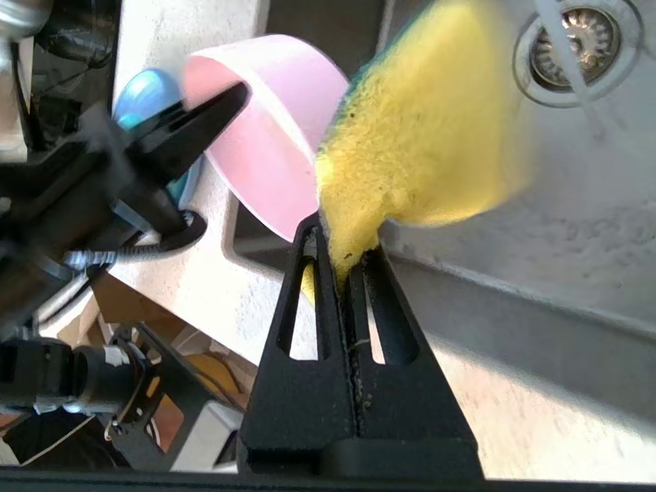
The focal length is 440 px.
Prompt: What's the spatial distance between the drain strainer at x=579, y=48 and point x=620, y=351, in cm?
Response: Approximately 30.9 centimeters.

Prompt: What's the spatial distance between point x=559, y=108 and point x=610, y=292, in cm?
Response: Approximately 19.8 centimeters.

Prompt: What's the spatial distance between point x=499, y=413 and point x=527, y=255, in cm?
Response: Approximately 23.0 centimeters.

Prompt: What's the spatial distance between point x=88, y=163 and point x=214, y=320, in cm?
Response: Approximately 29.7 centimeters.

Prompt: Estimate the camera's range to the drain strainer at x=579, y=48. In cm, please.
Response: 48.0 centimeters or so.

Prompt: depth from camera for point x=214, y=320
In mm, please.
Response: That's 495 millimeters.

